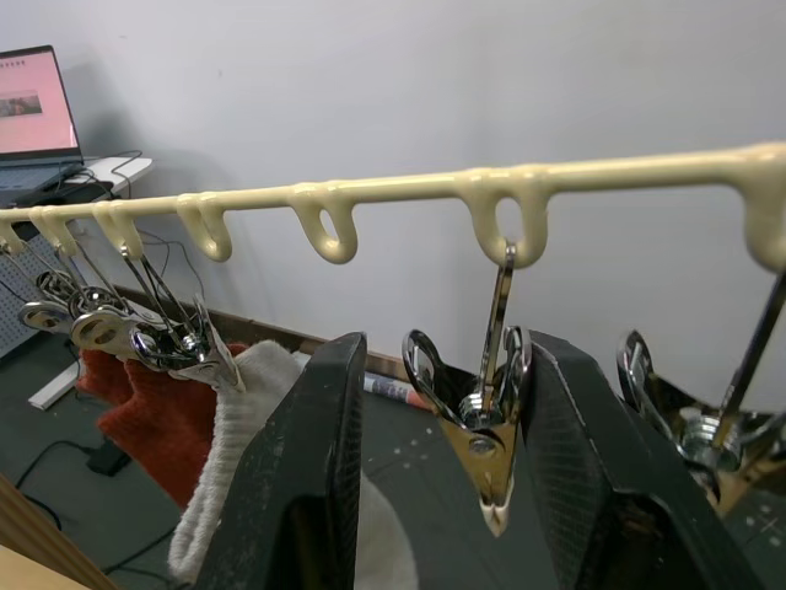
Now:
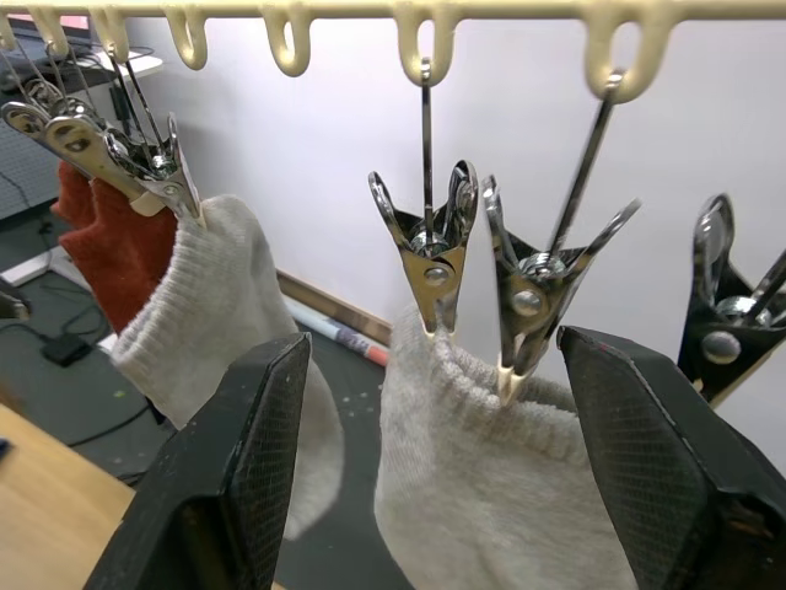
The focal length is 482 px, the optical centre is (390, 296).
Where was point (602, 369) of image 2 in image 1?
on the gripper
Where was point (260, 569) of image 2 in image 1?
on the gripper
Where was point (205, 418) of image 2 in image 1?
on the gripper
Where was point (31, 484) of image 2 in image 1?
out of view
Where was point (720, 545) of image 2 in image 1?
on the gripper
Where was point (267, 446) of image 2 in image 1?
on the gripper
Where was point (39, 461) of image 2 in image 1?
out of view
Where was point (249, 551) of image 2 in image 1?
on the gripper
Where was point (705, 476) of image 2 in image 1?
on the gripper
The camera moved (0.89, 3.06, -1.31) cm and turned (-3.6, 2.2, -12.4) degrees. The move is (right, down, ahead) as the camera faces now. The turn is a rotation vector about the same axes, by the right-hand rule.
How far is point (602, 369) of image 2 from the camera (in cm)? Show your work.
In image 1: it moves with the camera, so can't triangulate
Estimated depth ~ 8.7 cm
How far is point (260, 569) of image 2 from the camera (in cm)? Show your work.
In image 1: it moves with the camera, so can't triangulate
Estimated depth ~ 6.9 cm
